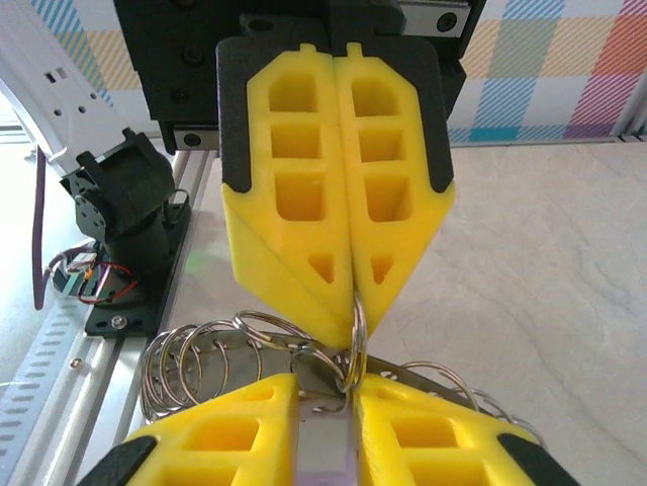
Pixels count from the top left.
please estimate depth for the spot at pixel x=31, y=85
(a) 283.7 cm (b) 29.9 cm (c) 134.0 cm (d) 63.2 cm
(b) 29.9 cm
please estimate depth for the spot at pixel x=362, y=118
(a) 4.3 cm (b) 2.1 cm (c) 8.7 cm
(c) 8.7 cm
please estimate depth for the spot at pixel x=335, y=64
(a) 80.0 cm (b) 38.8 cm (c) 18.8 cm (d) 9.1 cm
(d) 9.1 cm
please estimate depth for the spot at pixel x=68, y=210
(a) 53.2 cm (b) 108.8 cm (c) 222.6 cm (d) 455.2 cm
(a) 53.2 cm
